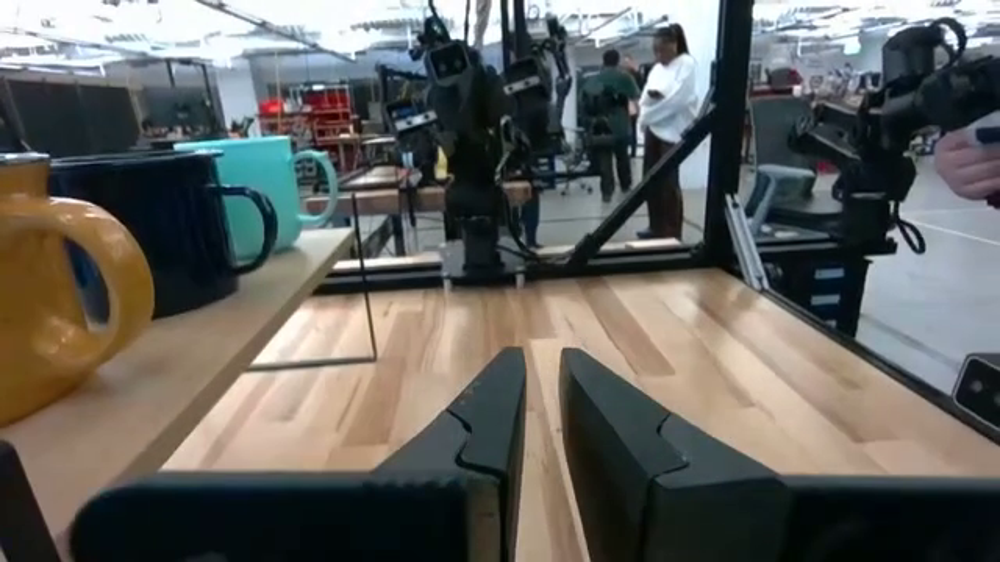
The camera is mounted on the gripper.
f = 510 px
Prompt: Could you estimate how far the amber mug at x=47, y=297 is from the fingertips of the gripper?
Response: 0.213 metres

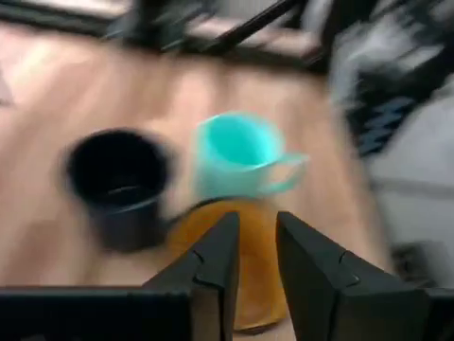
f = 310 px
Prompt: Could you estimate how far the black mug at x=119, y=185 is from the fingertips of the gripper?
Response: 0.299 metres

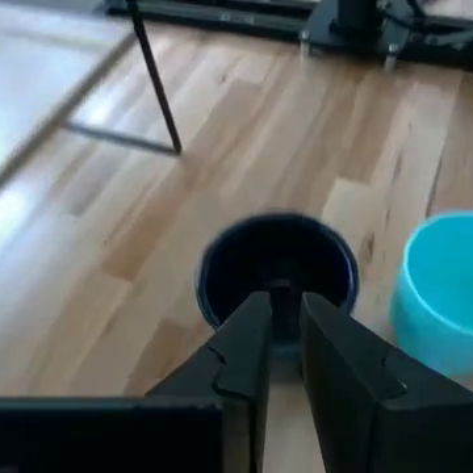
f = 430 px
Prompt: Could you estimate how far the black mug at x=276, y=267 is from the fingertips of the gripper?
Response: 0.230 metres

